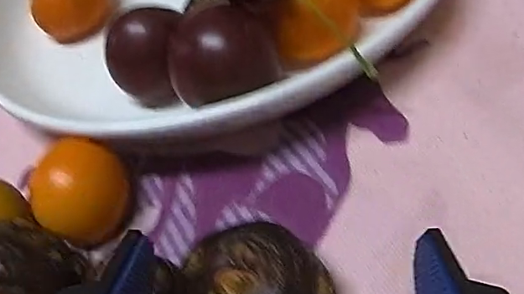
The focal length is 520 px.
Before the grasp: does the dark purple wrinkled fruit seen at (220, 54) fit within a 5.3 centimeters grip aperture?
yep

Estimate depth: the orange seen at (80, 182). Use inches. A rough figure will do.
7 inches

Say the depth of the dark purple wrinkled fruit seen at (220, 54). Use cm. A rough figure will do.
17 centimeters

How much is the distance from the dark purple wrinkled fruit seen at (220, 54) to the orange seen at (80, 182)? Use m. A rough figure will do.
0.07 meters

